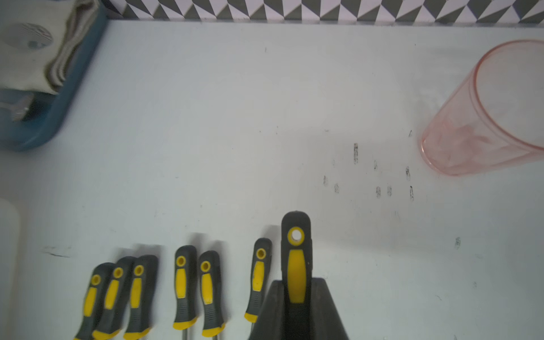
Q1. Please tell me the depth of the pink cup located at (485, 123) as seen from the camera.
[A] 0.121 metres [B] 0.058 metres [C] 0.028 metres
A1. [A] 0.121 metres

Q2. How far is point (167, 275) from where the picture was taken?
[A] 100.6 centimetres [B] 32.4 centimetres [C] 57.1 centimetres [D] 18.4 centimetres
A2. [D] 18.4 centimetres

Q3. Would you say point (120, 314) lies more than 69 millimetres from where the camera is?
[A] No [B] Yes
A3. [B] Yes

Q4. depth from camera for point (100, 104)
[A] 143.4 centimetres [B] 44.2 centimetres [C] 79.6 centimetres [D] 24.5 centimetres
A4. [D] 24.5 centimetres

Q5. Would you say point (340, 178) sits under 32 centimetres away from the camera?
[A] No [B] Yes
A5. [B] Yes

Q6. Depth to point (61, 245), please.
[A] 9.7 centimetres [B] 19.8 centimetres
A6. [B] 19.8 centimetres

